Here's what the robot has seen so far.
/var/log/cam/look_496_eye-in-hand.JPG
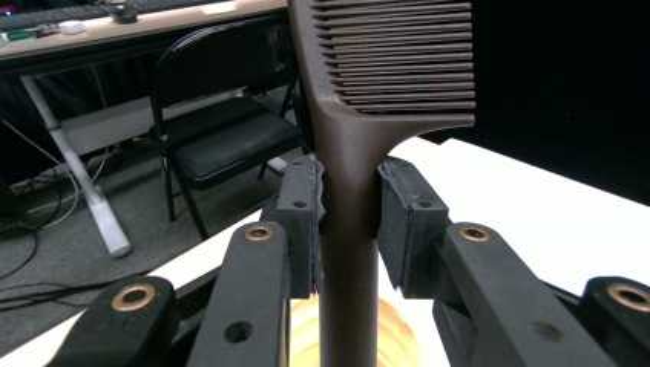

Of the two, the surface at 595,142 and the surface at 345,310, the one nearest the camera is the surface at 345,310.
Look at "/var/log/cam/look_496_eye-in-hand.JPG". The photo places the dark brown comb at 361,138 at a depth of 9.7 cm.
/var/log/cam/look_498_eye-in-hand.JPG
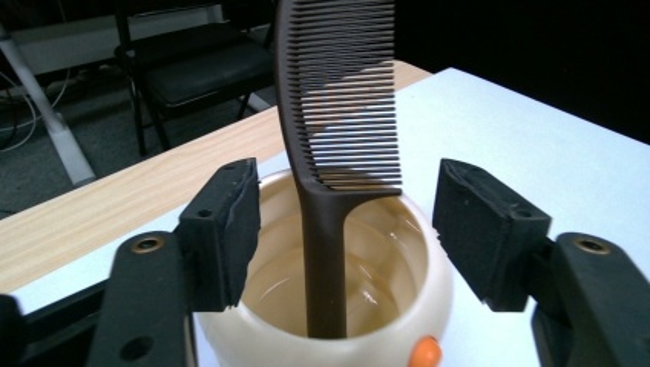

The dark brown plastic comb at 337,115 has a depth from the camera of 13.0 cm.
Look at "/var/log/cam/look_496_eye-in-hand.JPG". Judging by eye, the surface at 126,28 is 84.7 cm from the camera.
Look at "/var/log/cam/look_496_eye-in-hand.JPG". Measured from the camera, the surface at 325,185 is 10.2 cm away.
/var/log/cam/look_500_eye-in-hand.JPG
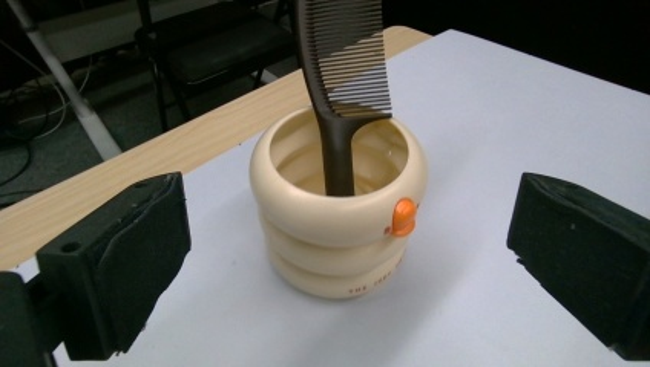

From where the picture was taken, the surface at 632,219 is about 6.7 cm away.
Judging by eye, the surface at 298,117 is 21.0 cm from the camera.
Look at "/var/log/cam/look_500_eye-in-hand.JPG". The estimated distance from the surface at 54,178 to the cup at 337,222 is 144.8 cm.
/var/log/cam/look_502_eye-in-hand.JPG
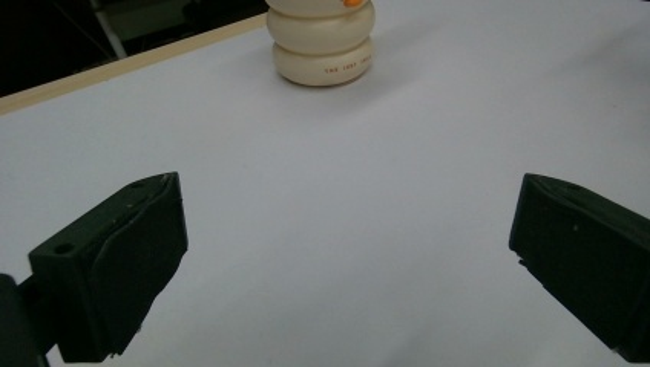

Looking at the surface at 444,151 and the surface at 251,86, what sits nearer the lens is the surface at 444,151.
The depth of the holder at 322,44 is 29.0 cm.
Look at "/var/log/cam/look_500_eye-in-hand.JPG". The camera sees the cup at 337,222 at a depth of 16.1 cm.
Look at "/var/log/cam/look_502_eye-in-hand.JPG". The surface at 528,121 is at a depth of 27.3 cm.
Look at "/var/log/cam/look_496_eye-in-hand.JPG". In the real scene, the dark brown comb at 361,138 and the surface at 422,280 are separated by 4.2 cm, point to point.
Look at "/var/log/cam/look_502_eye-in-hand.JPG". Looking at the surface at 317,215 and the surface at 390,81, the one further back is the surface at 390,81.
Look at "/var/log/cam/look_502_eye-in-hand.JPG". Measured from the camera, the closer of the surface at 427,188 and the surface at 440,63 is the surface at 427,188.
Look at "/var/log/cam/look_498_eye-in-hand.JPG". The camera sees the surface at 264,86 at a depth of 95.9 cm.
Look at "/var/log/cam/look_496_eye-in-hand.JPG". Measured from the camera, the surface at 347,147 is 9.8 cm away.
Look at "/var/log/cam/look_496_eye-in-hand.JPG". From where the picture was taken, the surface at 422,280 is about 8.3 cm away.
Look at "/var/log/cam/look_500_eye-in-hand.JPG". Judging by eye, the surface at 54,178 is 120.9 cm from the camera.
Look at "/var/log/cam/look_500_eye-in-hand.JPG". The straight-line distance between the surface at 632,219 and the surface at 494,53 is 47.0 cm.
